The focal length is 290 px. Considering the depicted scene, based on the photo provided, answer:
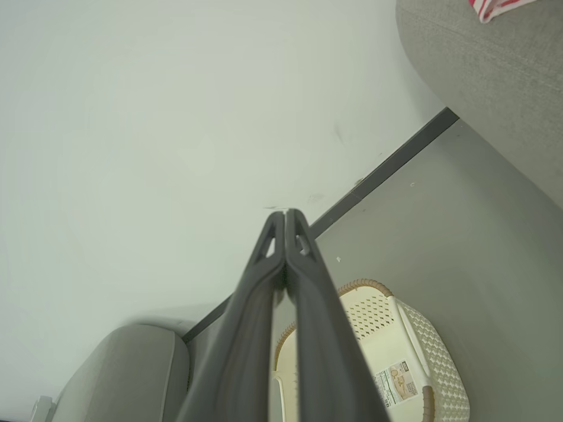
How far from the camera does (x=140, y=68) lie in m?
0.475

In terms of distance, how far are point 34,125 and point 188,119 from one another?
0.293 metres

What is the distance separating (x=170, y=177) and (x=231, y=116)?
20.9 cm

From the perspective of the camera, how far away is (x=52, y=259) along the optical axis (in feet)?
2.711

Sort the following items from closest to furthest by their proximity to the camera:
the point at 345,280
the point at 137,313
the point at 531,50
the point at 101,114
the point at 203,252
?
the point at 531,50 < the point at 101,114 < the point at 345,280 < the point at 203,252 < the point at 137,313

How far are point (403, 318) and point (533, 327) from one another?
6.89 inches

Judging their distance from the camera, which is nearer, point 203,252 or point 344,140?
point 344,140

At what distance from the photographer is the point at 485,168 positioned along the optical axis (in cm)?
52.2

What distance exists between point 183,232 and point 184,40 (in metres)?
0.488

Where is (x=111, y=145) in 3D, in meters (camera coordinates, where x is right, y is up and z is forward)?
(-0.346, 0.134, 0.577)

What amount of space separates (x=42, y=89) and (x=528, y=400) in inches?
33.66

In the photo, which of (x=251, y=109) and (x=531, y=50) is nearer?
(x=531, y=50)

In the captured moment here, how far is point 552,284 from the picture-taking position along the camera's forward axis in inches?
15.11

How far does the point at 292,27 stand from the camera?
17.97 inches

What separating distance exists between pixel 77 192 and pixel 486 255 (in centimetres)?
82.8

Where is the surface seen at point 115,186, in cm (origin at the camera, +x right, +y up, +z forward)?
(-38.0, 5.7, 65.5)

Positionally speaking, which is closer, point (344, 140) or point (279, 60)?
point (279, 60)

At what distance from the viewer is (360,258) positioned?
2.209 feet

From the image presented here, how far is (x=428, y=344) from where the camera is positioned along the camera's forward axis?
1.184ft

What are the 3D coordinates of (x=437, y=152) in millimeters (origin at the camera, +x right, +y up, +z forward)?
(326, 122, 620)

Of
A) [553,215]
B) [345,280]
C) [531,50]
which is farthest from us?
[345,280]

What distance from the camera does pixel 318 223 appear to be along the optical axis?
2.633 ft

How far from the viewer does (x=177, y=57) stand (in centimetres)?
47.1
